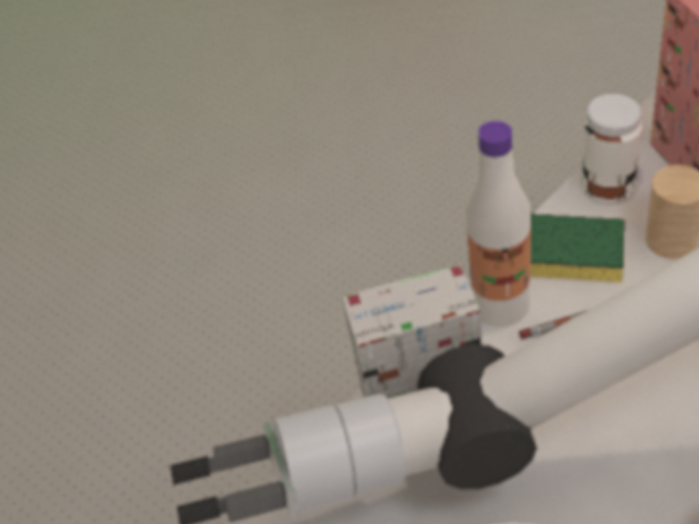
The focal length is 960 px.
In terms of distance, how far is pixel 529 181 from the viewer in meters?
2.430

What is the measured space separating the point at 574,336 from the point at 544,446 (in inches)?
6.94

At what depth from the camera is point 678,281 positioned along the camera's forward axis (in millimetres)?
690

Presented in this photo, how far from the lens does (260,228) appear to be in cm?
244.1

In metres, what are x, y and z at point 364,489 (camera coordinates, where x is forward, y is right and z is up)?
(0.748, 0.013, -0.171)

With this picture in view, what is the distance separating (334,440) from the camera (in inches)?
28.90

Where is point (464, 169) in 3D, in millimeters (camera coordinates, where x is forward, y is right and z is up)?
(2492, 297, 240)

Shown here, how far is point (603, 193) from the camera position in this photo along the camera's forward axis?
104.5 cm

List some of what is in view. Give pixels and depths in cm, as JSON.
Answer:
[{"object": "sponge", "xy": [576, 248], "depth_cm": 98.3}]

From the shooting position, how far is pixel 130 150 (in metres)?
2.712

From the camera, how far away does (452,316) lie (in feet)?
2.536

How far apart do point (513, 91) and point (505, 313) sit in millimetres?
1850

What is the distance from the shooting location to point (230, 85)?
112.72 inches
